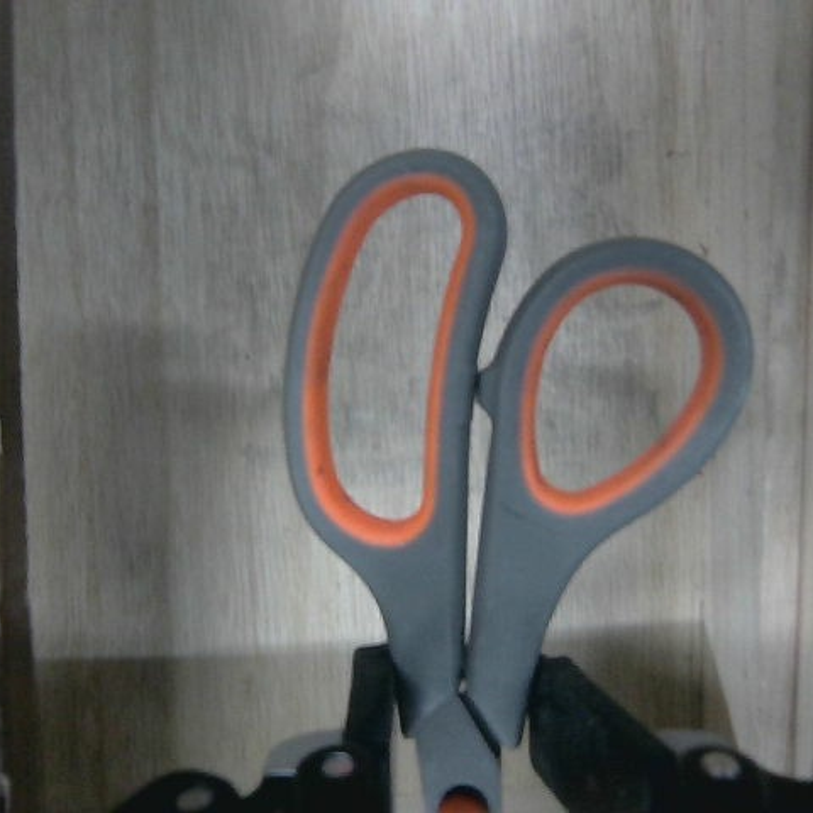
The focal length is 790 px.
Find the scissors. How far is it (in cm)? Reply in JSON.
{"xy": [464, 690], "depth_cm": 15.2}
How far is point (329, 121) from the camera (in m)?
0.216
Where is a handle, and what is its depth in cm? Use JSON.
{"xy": [409, 558], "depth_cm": 14.6}
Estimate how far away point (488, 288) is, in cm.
14.1
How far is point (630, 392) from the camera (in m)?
0.233
